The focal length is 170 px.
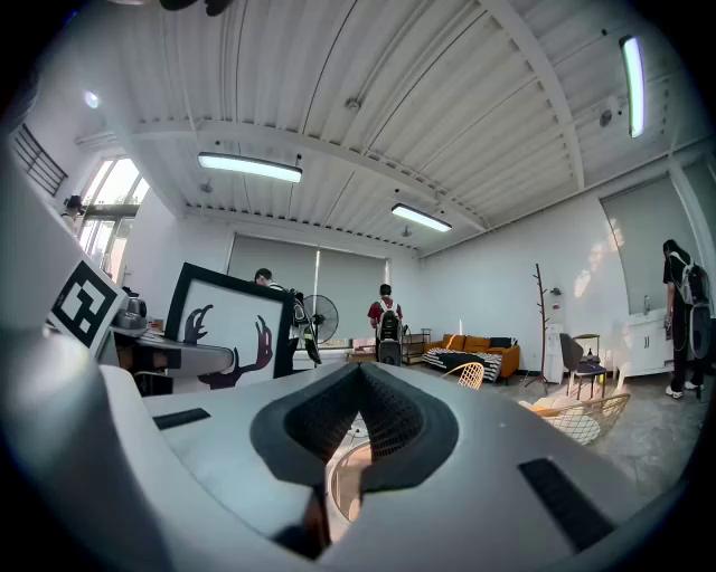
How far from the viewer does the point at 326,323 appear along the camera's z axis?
2.604m

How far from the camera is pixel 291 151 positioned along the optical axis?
154.8cm

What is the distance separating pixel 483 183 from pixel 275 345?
2.831 metres

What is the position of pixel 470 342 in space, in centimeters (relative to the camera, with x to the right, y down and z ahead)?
(201.1, 119.4, 269.0)

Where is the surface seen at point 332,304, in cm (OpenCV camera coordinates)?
(-46.3, 42.8, 267.8)

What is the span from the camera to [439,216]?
2787 mm

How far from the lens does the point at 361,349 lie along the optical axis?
2983 mm

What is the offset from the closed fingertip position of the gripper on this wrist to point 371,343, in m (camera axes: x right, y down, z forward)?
(0.236, 1.387, 3.438)

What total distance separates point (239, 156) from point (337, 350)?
334.7 cm

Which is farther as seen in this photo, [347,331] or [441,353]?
[347,331]

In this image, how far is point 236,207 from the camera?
8.095ft

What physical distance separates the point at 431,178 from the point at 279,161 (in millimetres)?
1923

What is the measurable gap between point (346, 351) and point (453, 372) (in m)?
2.001

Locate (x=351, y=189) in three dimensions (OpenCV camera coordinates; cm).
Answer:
(-13.8, -126.8, 224.4)

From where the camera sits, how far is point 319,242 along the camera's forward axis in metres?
3.365

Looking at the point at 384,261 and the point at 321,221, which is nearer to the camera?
the point at 321,221

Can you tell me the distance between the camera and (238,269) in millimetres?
2787

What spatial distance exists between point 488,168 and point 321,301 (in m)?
3.011

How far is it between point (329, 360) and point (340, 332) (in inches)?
23.85

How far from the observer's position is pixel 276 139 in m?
1.256

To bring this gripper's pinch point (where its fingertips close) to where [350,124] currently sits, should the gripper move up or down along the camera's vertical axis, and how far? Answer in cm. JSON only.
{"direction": "up", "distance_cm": 152.9}

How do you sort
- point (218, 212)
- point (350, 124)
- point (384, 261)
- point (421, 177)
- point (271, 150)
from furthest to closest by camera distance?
1. point (384, 261)
2. point (218, 212)
3. point (421, 177)
4. point (271, 150)
5. point (350, 124)

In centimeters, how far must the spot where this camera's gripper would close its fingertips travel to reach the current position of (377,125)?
192.5

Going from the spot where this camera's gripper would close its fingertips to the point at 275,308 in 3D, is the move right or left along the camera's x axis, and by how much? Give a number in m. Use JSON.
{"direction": "left", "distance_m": 0.110}

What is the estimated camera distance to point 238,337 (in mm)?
173

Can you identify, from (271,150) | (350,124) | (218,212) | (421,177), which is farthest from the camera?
(218,212)

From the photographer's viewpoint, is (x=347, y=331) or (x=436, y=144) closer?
(x=436, y=144)
